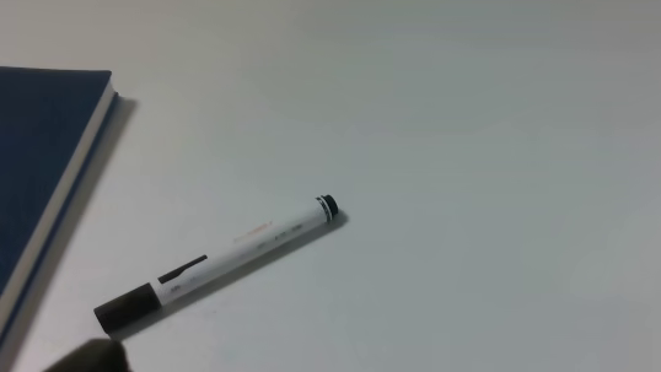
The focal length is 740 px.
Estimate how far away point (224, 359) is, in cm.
38.6
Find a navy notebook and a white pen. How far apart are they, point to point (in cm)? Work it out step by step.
Navy notebook: pixel (53, 109), depth ≈ 47.5 cm
White pen: pixel (143, 300), depth ≈ 39.8 cm
Gap in the image plane ≈ 13.8 cm
Depth gap = 47.5 - 39.8 = 7.7 cm
Total distance = sqrt(gap in the image plane^2 + depth gap^2) = sqrt(13.8^2 + 7.7^2) = 15.8 cm
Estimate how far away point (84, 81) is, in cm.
49.2
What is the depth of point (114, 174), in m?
0.47
